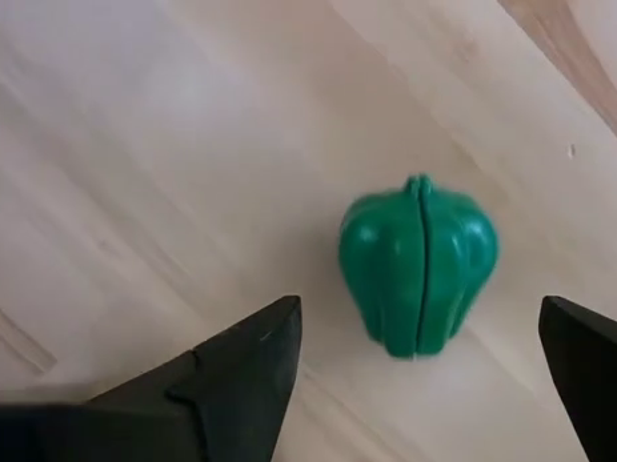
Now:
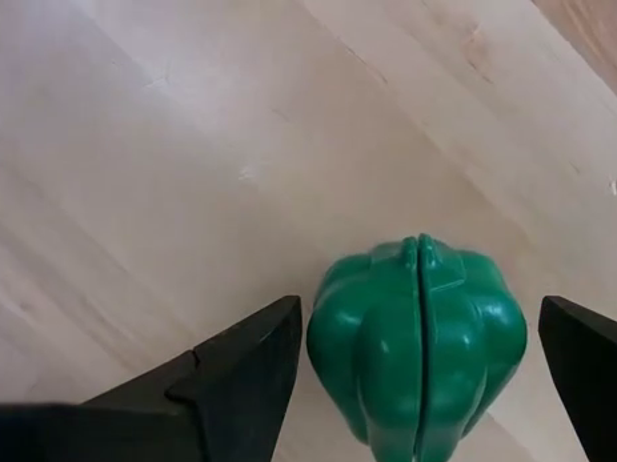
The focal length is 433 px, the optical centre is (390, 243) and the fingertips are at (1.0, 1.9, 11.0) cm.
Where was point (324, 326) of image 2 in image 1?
[350, 238]
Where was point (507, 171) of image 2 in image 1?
[489, 138]
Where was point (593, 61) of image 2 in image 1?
[553, 58]
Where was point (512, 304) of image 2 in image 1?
[488, 225]
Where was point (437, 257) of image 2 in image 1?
[434, 187]
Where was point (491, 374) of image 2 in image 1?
[471, 280]
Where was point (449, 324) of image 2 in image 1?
[443, 230]
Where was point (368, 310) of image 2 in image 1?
[384, 224]
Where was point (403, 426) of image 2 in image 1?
[408, 313]
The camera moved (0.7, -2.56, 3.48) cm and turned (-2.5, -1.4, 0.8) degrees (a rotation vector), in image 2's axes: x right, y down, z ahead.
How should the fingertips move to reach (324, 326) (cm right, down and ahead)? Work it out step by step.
Same point in image 1: (350, 238)
Lens distortion: small
Without the rotation = (350, 238) rotated by (2.5, 1.4, -0.8) degrees = (360, 220)
Shift in y = 220 - 326 = -106 px
Pixels from centre = 220 - 243 = -23 px
Depth = (focal length * move down - pixels from centre * move ahead) / shift = (433 * (-2.56) - (-23) * 3.48) / (-106) = (-1108.48 - (-80.04)) / (-106) = -1028.44 / (-106) = 9.7 cm
Right of the camera = (x - centre x) * depth / focal length = (324 - 390) * 9.7 / 433 = -1.5 cm
Down from the camera = (y - centre y) * depth / focal length = (326 - 243) * 9.7 / 433 = 1.9 cm
From the fingertips = (right, down, depth) - fingertips = (-1.5, 1.9, 9.7) - (1.0, 1.9, 11.0) = (-2.5, 0.0, -1.3) cm
Would the fingertips close on that exact spot? maybe
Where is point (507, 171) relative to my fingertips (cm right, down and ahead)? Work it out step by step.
Same point in image 1: (489, 138)
Lens distortion: small
Without the rotation = (489, 138) rotated by (2.5, 1.4, -0.8) degrees = (500, 116)
Shift in y = 116 - 171 = -55 px
Pixels from centre = 116 - 243 = -127 px
Depth = (focal length * move down - pixels from centre * move ahead) / shift = (433 * (-2.56) - (-127) * 3.48) / (-55) = (-1108.48 - (-441.96)) / (-55) = -666.52 / (-55) = 12.1 cm
Right of the camera = (x - centre x) * depth / focal length = (507 - 390) * 12.1 / 433 = 3.3 cm
Down from the camera = (y - centre y) * depth / focal length = (171 - 243) * 12.1 / 433 = -2.0 cm
From the fingertips = (right, down, depth) - fingertips = (3.3, -2.0, 12.1) - (1.0, 1.9, 11.0) = (2.3, -3.9, 1.1) cm
Would the fingertips close on that exact spot? no
